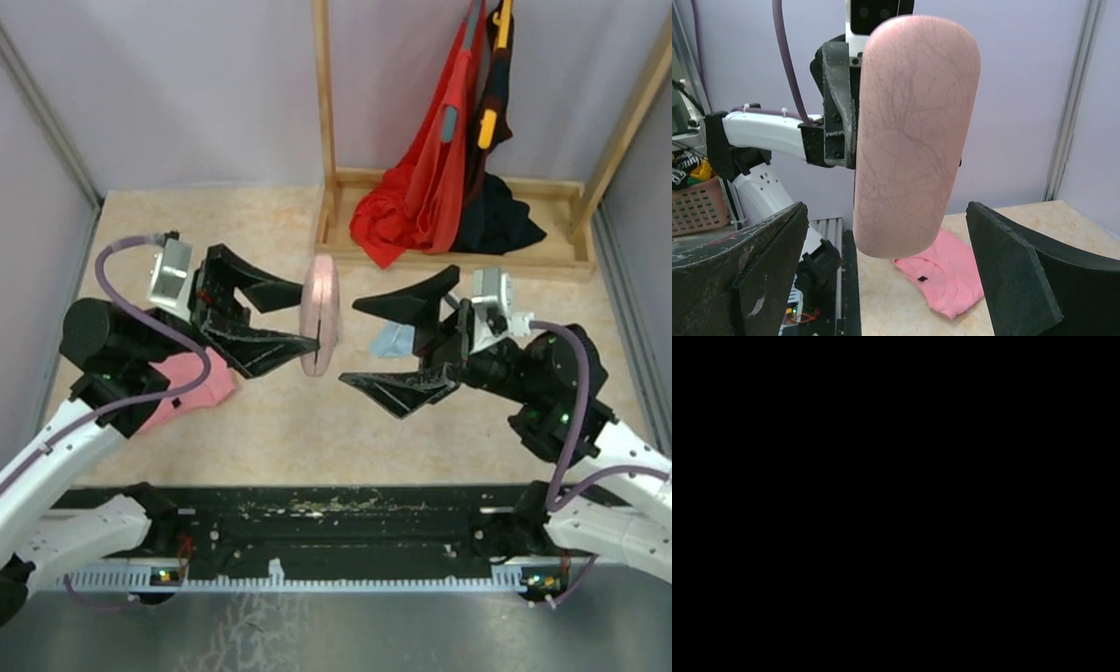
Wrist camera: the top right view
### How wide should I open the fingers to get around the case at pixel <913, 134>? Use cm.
5.8cm

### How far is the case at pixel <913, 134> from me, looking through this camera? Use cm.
14.0cm

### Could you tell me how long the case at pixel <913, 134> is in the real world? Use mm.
144mm

